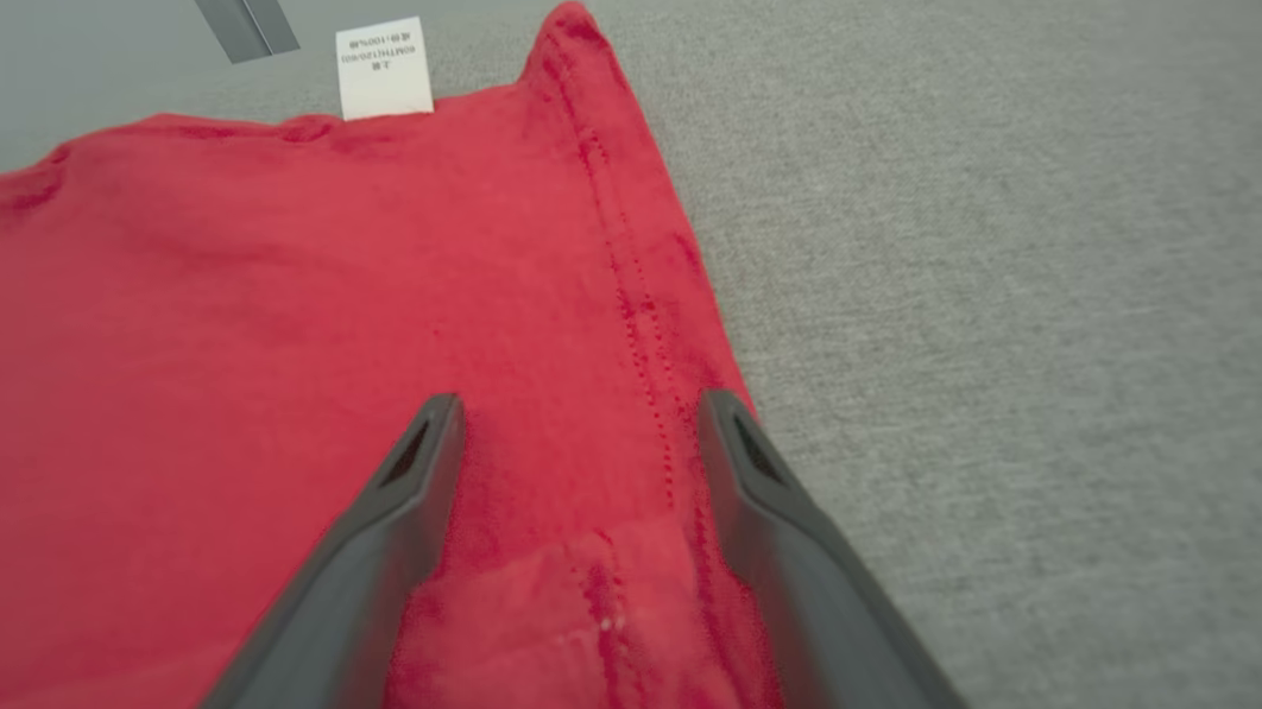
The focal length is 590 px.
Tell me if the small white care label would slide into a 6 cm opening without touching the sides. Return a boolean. True
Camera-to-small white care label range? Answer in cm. 17.3
